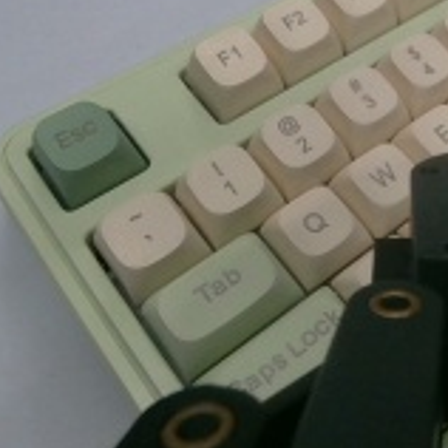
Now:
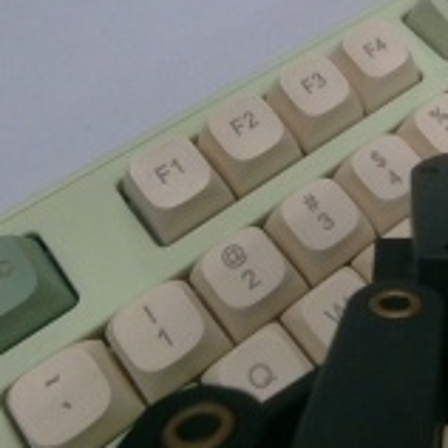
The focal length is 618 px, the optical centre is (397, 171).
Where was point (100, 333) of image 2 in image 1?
[171, 188]
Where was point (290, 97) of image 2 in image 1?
[334, 0]
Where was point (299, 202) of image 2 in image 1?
[344, 85]
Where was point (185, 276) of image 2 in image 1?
[245, 144]
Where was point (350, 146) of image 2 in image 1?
[387, 44]
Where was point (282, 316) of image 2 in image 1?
[330, 181]
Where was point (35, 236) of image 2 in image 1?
[110, 113]
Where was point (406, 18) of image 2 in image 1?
out of view
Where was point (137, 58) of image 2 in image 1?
out of view
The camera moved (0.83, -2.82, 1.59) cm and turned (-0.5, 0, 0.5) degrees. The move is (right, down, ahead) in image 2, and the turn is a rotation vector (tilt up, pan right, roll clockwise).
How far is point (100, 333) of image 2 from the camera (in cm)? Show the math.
In image 1: (171, 188)
Lens distortion: small
Without the rotation = (171, 188) rotated by (0.5, 0, -0.5) degrees = (171, 185)
Shift in y = 185 − 333 = -148 px
Pixels from centre = 185 − 171 = 14 px
Depth = (focal length × move down − pixels from centre × move ahead) ÷ shift = (618 × (-2.82) − 14 × 1.59) ÷ (-148) = (-1742.76 − 22.26) ÷ (-148) = -1765.02 ÷ (-148) = 11.9 cm
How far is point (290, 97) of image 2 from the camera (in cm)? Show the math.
In image 1: (334, 0)
Lens distortion: small
Without the rotation = (334, 0) rotated by (0.5, 0, -0.5) degrees = (332, -5)
Shift in y = -5 − 97 = -102 px
Pixels from centre = -5 − 171 = -176 px
Depth = (focal length × move down − pixels from centre × move ahead) ÷ shift = (618 × (-2.82) − (-176) × 1.59) ÷ (-102) = (-1742.76 − (-279.84)) ÷ (-102) = -1462.92 ÷ (-102) = 14.3 cm
